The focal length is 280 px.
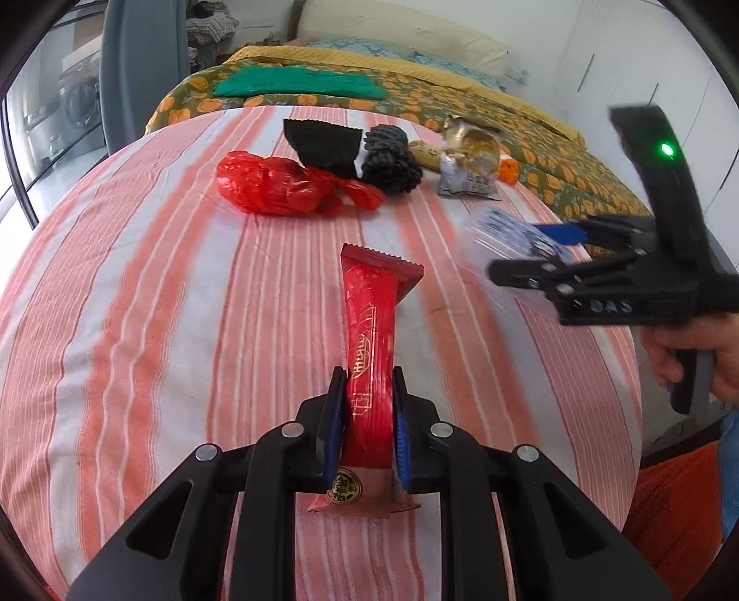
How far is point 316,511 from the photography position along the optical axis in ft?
0.295

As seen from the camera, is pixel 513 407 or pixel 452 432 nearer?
pixel 452 432

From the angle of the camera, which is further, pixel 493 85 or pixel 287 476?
pixel 493 85

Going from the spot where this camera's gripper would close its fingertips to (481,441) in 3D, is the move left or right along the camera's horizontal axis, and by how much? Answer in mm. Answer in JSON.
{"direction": "right", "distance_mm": 56}

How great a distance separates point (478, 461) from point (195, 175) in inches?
11.40

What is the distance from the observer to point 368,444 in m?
0.089

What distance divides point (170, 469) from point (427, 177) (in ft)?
1.043

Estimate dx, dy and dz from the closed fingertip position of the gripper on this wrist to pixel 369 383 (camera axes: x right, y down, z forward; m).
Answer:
(0.001, -0.008, -0.030)

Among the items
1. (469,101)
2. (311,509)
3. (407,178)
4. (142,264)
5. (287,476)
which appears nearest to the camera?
(287,476)

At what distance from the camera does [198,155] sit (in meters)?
0.229

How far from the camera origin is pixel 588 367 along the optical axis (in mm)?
167

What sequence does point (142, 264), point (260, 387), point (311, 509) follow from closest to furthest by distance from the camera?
point (311, 509) → point (260, 387) → point (142, 264)

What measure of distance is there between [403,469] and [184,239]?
0.187 meters

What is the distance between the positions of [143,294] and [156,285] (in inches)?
0.42

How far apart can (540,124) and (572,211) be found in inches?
33.45

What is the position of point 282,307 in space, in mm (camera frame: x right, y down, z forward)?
(-46, -1, 146)

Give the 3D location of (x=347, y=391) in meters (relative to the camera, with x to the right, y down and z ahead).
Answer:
(-0.008, 0.030, 0.101)

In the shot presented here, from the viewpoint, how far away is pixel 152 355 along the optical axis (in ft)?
0.366

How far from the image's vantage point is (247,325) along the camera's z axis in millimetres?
135

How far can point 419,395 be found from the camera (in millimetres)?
132

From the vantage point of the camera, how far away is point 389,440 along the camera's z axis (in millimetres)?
90

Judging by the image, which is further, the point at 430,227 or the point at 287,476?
the point at 430,227

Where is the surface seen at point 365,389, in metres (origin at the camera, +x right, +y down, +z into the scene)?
(-0.001, 0.029, 0.099)

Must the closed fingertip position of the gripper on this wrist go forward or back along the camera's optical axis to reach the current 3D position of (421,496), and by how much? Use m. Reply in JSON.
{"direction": "back", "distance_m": 0.028}

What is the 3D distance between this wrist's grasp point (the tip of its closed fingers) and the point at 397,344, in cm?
2.8

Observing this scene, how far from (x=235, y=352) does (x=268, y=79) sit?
1.961 feet

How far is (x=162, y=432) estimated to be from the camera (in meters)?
0.093
